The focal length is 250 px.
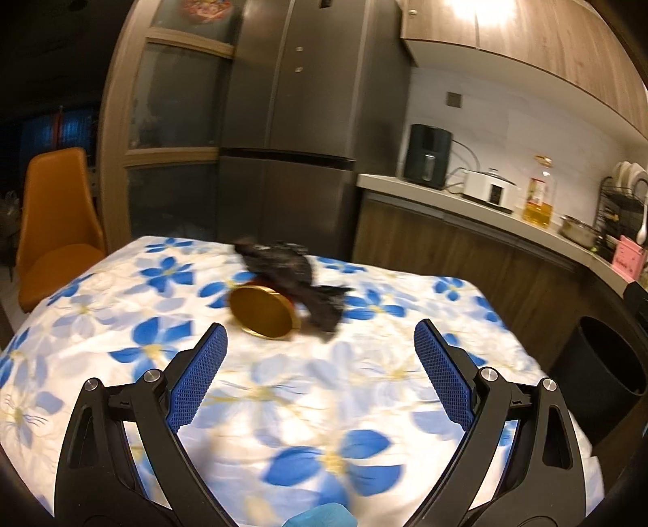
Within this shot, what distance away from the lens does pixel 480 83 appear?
0.897m

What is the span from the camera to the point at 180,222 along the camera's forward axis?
1.112 metres

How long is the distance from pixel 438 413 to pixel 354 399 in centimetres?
8.4

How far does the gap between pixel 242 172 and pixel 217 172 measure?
23.2 centimetres

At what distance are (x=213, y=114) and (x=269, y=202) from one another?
64.3cm

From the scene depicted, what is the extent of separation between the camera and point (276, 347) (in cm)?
24.5

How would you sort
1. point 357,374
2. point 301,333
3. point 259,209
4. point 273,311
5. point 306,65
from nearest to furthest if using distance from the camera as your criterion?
point 357,374
point 273,311
point 301,333
point 306,65
point 259,209

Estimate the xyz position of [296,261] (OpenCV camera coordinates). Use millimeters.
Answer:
(-24, 3, 241)

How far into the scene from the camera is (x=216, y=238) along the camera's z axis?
4.161ft

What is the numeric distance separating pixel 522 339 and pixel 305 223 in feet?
3.292

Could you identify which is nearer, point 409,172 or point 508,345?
point 508,345

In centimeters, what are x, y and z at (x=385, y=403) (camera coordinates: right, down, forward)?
(5.9, 13.3, 19.2)

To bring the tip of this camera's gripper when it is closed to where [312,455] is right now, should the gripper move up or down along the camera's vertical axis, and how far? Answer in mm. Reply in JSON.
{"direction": "down", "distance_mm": 112}

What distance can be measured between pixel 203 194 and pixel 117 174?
1.676 feet

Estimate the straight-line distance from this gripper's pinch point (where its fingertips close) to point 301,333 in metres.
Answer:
0.151

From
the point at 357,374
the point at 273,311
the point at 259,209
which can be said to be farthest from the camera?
the point at 259,209

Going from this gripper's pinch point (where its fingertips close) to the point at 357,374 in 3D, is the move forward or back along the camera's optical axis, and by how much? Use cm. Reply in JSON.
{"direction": "forward", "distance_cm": 9.3}

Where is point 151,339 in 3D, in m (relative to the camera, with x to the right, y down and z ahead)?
(-0.179, 0.085, 0.205)

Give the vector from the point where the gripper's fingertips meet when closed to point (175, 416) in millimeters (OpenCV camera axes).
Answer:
(-47, 16, -73)

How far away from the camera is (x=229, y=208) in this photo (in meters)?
1.139

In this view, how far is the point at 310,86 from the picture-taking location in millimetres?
743

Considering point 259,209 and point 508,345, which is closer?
point 508,345

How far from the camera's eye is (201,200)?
1183 millimetres

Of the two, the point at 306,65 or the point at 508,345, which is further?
the point at 306,65

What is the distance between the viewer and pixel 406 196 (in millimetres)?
815

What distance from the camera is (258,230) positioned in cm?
106.3

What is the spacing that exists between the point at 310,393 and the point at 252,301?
0.360 ft
